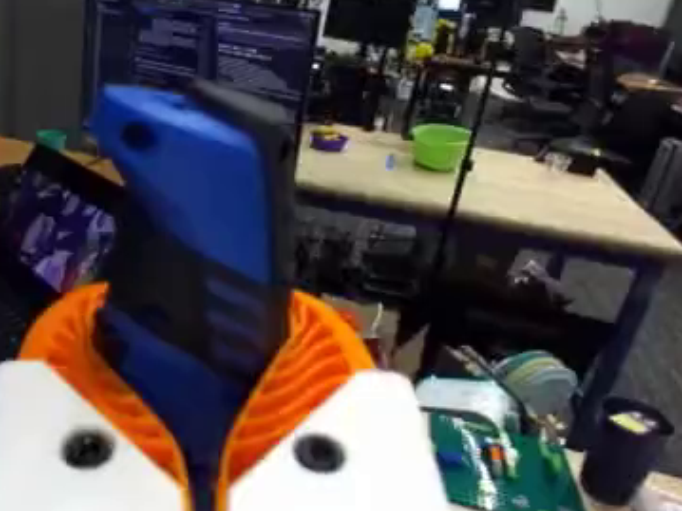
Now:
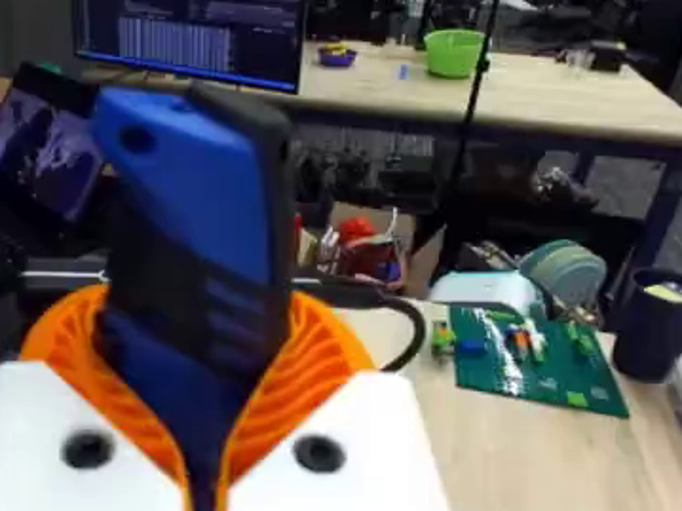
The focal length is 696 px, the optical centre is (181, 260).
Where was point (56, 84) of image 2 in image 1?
[68, 168]
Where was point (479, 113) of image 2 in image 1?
[461, 209]
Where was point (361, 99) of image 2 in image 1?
[350, 185]
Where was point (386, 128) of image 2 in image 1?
[373, 215]
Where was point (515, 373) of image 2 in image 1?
[490, 488]
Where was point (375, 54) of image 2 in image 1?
[365, 140]
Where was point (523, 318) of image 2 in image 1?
[498, 431]
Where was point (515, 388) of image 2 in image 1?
[489, 503]
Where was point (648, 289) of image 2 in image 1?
[614, 418]
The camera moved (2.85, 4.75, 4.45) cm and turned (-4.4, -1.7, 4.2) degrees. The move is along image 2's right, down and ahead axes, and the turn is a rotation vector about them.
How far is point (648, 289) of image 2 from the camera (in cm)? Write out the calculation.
Match in image 1: (614, 418)
Lens distortion: small
Without the rotation = (614, 418) rotated by (4.4, 1.7, -4.2) degrees = (646, 332)
Parallax in y = 332 − 289 = 43 px
Pixels from centre = 332 − 260 = 72 px
Depth = (focal length × move down − pixels from centre × move ahead) / parallax = (696 × 4.75 − 72 × 4.45) / 43 = (3306 − 320.4) / 43 = 2985.6 / 43 = 69.4 cm
